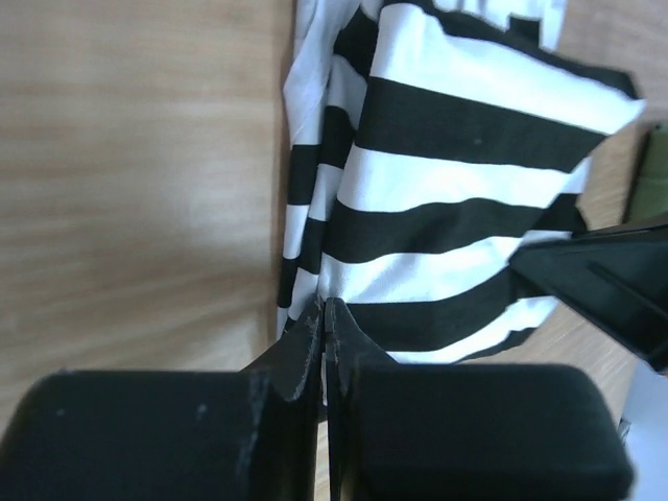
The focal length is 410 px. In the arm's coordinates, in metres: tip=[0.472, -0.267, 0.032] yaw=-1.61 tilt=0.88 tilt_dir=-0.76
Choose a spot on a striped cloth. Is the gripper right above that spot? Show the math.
Striped cloth: pixel (444, 135)
Going straight down, the gripper lands at: (301, 291)
Gap right in the picture ≈ 0.045 m
Gap up in the picture ≈ 0.060 m
Picture right, in the arm's axes = (cos(yaw), sin(yaw)) = (cos(-1.61), sin(-1.61)) = (-0.039, -0.999)
Picture up, in the arm's axes = (-sin(yaw), cos(yaw)) = (0.999, -0.039)
Move = gap right × picture right + gap up × picture up = 0.045 × (-0.039, -0.999) + 0.060 × (0.999, -0.039) = (0.058, -0.047) m
Goal = tip + move = (0.472, -0.267) + (0.058, -0.047) = (0.530, -0.314) m
Length of the move = √(0.058² + (-0.047)²) = 0.075 m
Lined up (within 0.02 m)? 0.075 ≥ 0.02, so no
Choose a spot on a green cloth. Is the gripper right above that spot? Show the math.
Green cloth: pixel (650, 195)
Going straight down, the gripper lands at: (301, 291)
Gap right in the picture ≈ 0.362 m
Gap up in the picture ≈ 0.013 m
Picture right, in the arm's axes = (cos(yaw), sin(yaw)) = (cos(-1.61), sin(-1.61)) = (-0.039, -0.999)
Picture up, in the arm's axes = (-sin(yaw), cos(yaw)) = (0.999, -0.039)
Move = gap right × picture right + gap up × picture up = 0.362 × (-0.039, -0.999) + 0.013 × (0.999, -0.039) = (-0.001, -0.362) m
Goal = tip + move = (0.472, -0.267) + (-0.001, -0.362) = (0.471, -0.629) m
Length of the move = √((-0.001)² + (-0.362)²) = 0.362 m
Lined up (within 0.02 m)? 0.362 ≥ 0.02, so no
